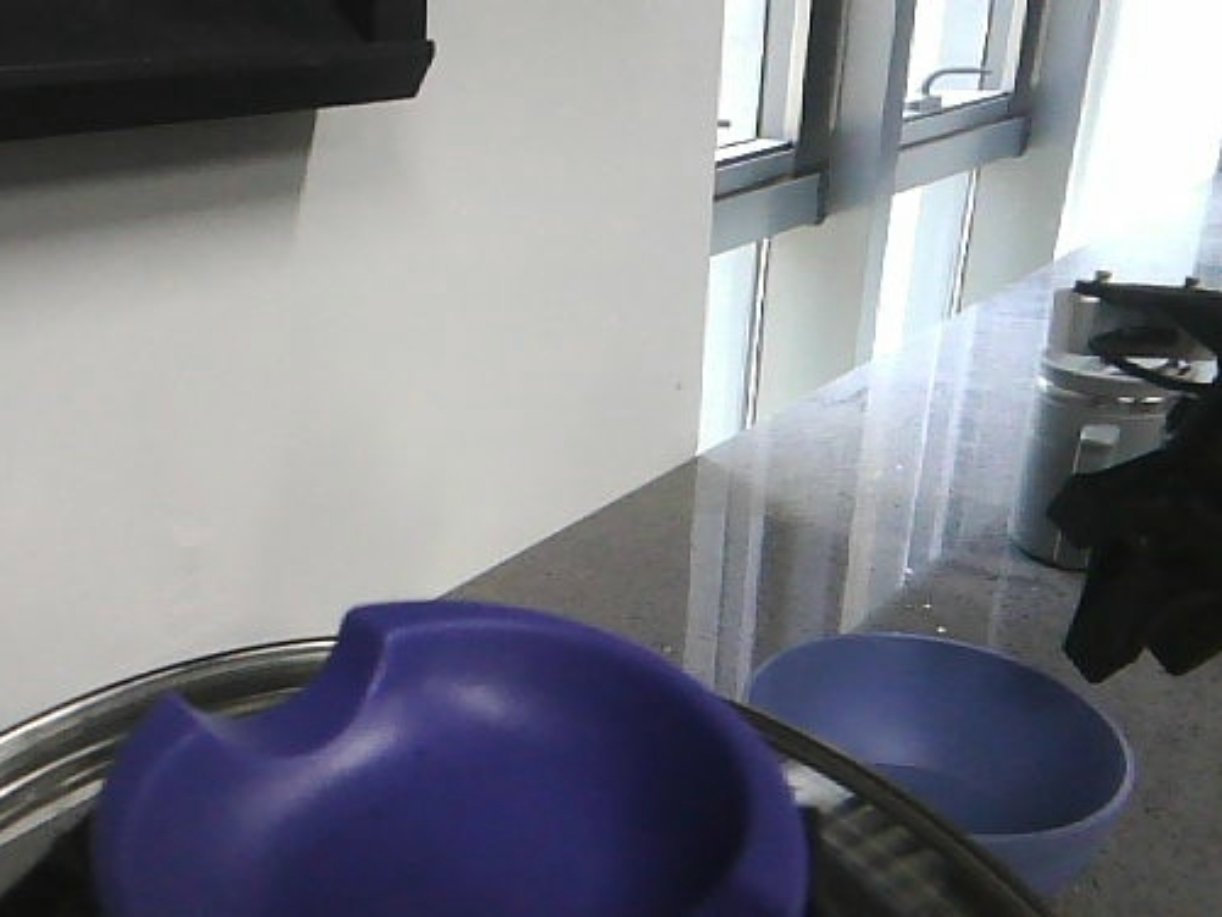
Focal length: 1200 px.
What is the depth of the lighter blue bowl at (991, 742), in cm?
50.9
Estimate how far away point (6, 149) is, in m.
0.453
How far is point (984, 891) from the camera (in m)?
0.173
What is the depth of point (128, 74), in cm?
42.2
